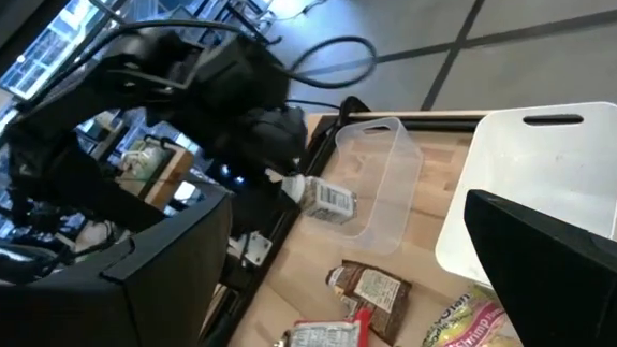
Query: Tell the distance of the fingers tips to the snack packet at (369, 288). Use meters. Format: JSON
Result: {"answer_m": 0.404}
